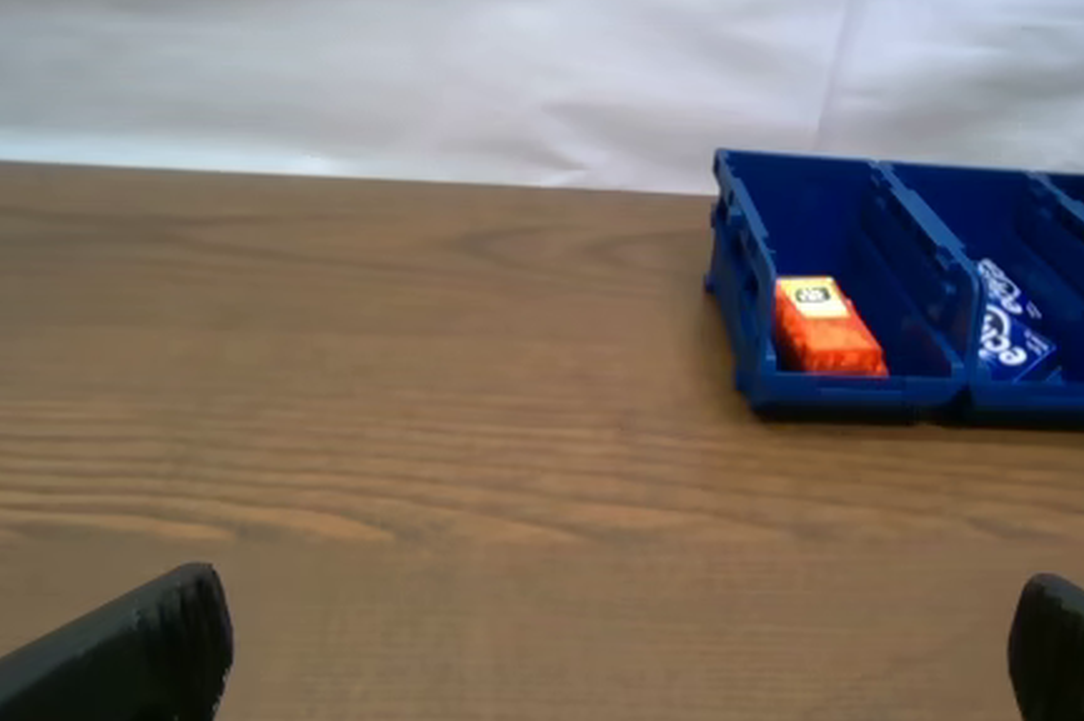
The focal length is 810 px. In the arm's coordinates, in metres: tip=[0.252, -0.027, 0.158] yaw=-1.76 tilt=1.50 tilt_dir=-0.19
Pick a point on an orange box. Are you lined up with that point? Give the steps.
Orange box: pixel (824, 336)
Where the gripper would land if lowered vertically: below the image
Error right in the image ≈ 0.097 m
Error up in the image ≈ 0.267 m
Image right, in the arm's axes = (cos(yaw), sin(yaw)) = (cos(-1.76), sin(-1.76)) = (-0.188, -0.982)
Image up, in the arm's axes = (-sin(yaw), cos(yaw)) = (0.982, -0.188)
Move = error right * image right + error up * image up = 0.097 * (-0.188, -0.982) + 0.267 * (0.982, -0.188) = (0.244, -0.145) m
Target = tip + move = (0.252, -0.027) + (0.244, -0.145) = (0.496, -0.172) m
Distance to move = sqrt(0.244^2 + (-0.145)^2) = 0.284 m
Lined up (within 0.02 m)? 0.284 >= 0.02, so no
